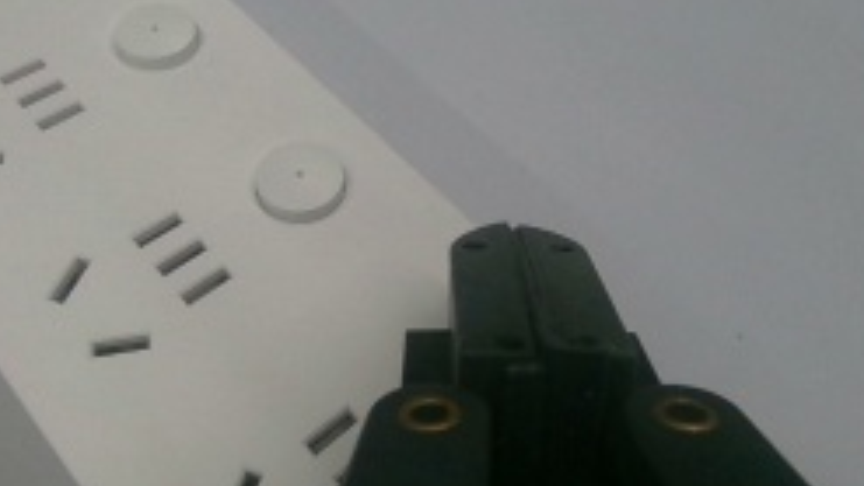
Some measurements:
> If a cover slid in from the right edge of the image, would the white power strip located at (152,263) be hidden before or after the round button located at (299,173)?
after
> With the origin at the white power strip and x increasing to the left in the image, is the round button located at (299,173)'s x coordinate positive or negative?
negative
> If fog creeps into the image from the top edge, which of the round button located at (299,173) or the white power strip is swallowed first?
the round button
